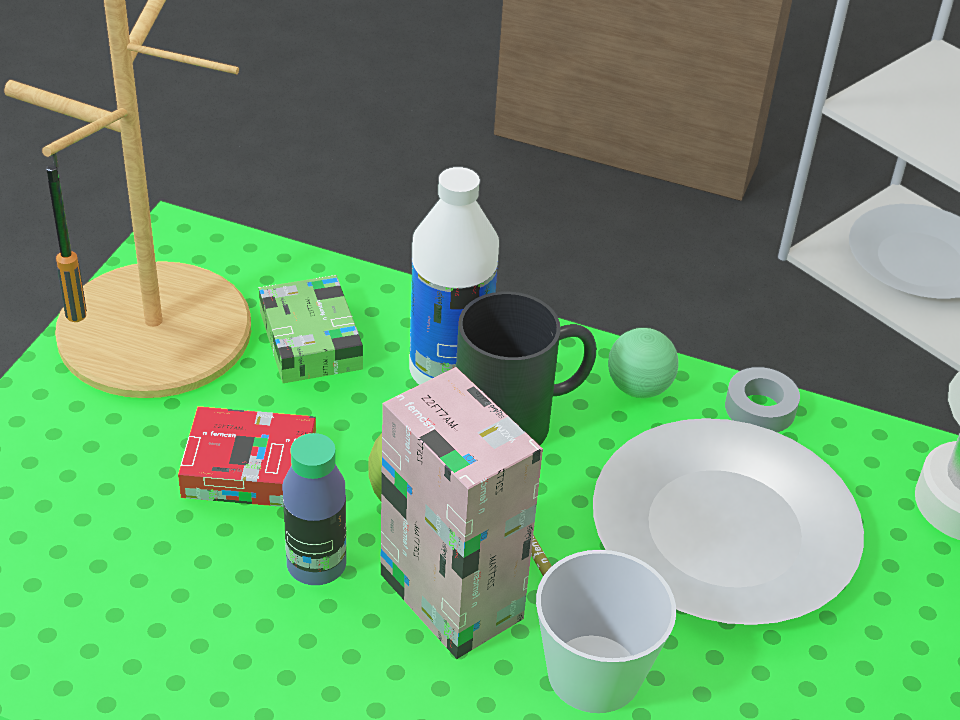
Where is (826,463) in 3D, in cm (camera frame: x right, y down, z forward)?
(26.8, 8.0, 122.0)

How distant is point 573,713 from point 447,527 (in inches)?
6.37

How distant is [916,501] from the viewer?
1.213 metres

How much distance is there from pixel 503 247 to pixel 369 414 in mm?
1182

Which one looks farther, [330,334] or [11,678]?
[330,334]

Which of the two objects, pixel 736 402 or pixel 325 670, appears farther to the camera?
pixel 736 402

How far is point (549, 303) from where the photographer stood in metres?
2.324

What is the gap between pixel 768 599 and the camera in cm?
112.8

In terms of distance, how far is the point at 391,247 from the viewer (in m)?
2.400

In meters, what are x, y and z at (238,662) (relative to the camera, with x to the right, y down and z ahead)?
(-0.165, 0.207, 1.079)

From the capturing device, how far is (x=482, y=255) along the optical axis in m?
1.192

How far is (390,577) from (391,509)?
73 mm

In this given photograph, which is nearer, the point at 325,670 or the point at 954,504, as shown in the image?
the point at 325,670

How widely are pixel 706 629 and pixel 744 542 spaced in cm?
8.6

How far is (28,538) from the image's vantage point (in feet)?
3.769

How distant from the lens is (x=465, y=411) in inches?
40.05

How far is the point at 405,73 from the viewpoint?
2747 mm
